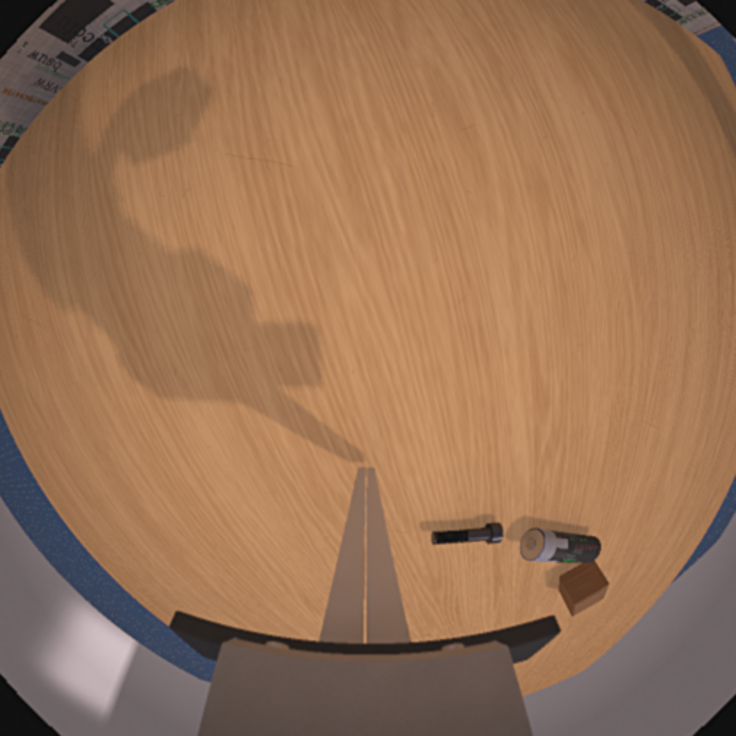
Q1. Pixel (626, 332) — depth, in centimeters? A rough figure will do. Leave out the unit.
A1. 11

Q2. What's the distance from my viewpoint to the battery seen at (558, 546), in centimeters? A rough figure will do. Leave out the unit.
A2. 13

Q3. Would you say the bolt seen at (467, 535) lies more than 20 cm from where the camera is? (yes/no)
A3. no

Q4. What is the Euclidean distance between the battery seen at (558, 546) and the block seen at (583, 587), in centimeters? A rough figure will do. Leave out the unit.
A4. 9

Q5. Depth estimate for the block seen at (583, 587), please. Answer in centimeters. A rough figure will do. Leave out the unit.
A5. 15

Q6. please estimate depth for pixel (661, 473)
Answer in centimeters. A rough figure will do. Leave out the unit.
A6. 14

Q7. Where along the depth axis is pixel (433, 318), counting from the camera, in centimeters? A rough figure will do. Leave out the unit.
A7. 11

